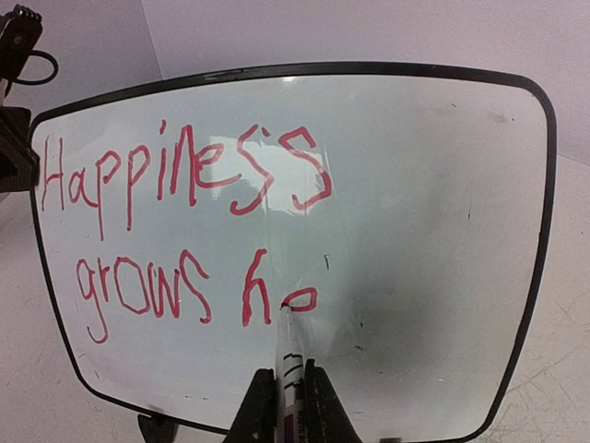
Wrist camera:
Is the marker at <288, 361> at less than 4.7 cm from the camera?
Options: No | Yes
No
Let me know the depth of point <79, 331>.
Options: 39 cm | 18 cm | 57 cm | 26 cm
18 cm
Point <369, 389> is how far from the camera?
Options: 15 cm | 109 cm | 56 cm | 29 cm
15 cm
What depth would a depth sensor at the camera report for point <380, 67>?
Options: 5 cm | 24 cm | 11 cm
11 cm
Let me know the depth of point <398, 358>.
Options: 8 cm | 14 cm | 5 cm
14 cm
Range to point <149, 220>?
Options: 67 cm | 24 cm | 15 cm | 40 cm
15 cm
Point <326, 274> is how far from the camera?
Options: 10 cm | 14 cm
14 cm
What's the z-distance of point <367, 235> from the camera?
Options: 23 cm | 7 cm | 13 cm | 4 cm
13 cm
